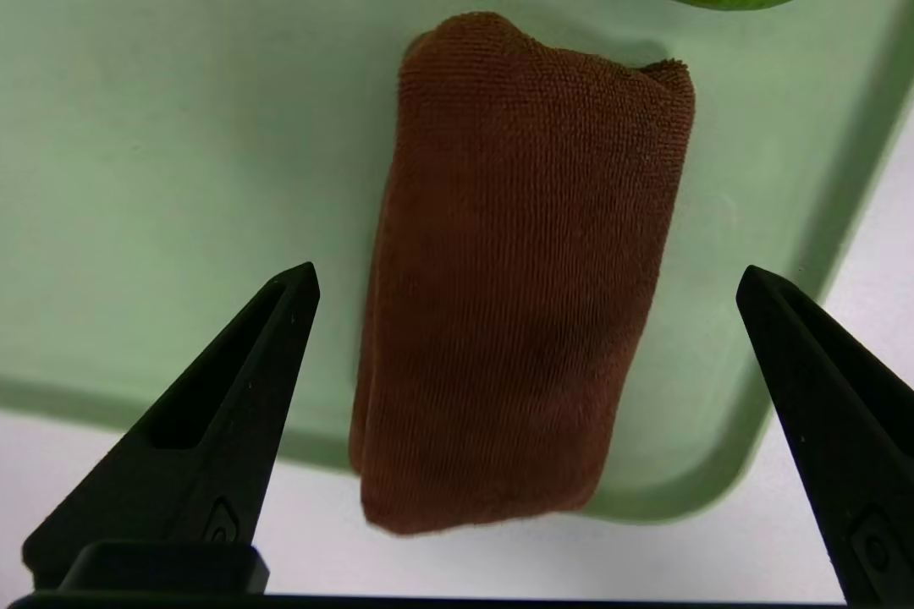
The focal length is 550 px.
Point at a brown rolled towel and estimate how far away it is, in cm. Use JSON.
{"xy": [516, 278], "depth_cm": 12.7}
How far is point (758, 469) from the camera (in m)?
0.205
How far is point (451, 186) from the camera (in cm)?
11.7
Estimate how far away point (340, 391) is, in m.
0.202
